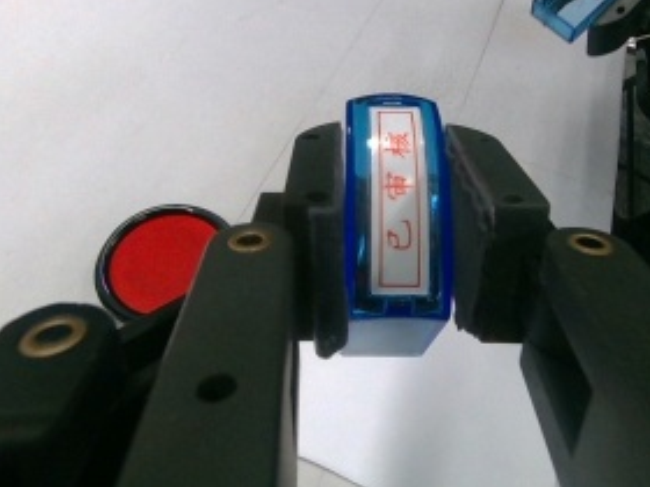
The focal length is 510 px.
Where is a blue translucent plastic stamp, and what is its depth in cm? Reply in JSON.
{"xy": [395, 184], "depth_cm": 10.5}
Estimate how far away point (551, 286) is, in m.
0.077
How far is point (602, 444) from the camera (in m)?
0.060
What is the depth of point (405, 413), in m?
0.226
